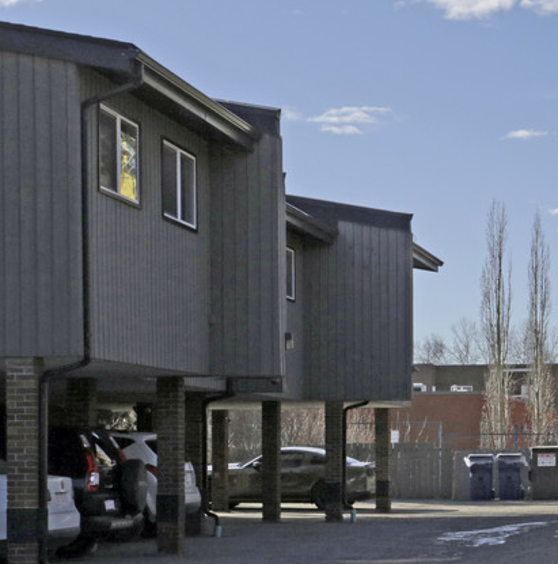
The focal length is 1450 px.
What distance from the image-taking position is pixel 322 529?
87.7 feet

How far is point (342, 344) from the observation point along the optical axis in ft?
99.8

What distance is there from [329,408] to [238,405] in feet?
10.8

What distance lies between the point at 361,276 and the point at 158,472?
10405 millimetres

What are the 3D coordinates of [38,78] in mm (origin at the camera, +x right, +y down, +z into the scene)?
(-2806, -2379, 17134)

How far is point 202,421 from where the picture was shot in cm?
2677

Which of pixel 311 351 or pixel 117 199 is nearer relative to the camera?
pixel 117 199

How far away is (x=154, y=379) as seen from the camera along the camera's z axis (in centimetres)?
2302

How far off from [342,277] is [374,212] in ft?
5.44

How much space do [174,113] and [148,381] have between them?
5.19 metres

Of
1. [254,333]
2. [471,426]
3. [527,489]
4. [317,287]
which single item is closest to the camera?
[254,333]

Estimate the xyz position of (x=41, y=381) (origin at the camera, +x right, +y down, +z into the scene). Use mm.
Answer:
(-2785, 1164, 17135)

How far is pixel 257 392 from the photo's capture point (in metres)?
24.7

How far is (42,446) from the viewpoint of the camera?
16.9m

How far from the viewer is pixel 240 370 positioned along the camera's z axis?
2224 cm

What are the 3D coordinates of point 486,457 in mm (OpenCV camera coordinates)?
(5957, 5024, 41375)

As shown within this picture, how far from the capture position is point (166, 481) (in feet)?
69.2

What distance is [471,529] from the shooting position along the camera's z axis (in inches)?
1035

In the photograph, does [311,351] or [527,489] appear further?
[527,489]

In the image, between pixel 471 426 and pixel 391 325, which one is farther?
pixel 471 426

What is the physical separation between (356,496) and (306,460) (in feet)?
5.41

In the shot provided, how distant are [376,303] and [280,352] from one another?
856 cm

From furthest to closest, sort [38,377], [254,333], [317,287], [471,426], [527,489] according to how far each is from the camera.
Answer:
[471,426] → [527,489] → [317,287] → [254,333] → [38,377]
